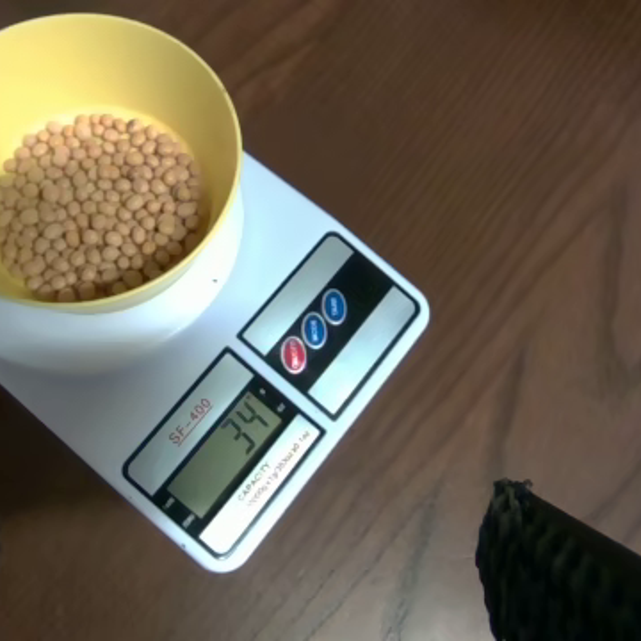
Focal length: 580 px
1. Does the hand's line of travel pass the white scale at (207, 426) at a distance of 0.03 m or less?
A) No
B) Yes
A
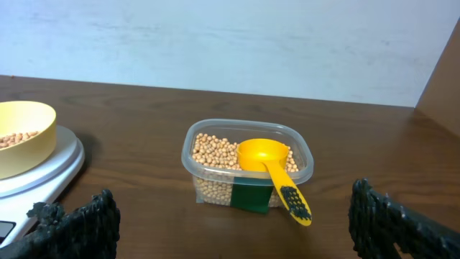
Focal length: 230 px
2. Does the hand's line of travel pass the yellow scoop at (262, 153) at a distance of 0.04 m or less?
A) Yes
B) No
B
